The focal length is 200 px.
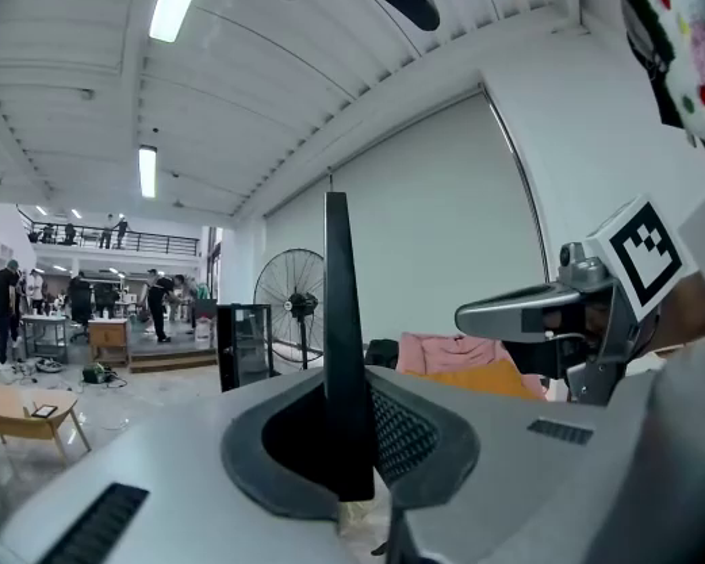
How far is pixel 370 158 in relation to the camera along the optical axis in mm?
1883

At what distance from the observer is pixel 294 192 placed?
2.762 meters

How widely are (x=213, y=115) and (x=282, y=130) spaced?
0.771 metres

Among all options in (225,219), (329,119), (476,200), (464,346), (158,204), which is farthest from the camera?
(225,219)

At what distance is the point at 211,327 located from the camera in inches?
139.01

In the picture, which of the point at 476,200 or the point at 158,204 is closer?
the point at 476,200

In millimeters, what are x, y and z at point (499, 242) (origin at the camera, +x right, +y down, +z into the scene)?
(986, -248, 1187)

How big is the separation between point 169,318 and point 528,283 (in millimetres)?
6405

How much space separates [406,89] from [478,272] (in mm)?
1604

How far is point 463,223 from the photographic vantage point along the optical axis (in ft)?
4.416

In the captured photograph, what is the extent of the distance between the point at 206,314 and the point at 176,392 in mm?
2153

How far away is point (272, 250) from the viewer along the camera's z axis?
3.188 meters

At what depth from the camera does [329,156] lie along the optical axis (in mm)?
2070

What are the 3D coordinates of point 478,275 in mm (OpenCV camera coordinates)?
(869, -37, 1293)

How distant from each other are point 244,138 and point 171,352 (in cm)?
361.4

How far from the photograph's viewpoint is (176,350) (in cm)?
287.9

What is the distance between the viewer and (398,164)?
1.676m

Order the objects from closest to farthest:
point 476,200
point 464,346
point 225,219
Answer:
point 464,346, point 476,200, point 225,219

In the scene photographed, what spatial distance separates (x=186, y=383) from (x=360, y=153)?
364.9 cm

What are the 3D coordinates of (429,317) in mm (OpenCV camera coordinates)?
(595, 276, 1529)

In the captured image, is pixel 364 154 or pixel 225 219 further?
pixel 225 219

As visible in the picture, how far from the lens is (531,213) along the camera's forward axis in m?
1.035

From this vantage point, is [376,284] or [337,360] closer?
[337,360]
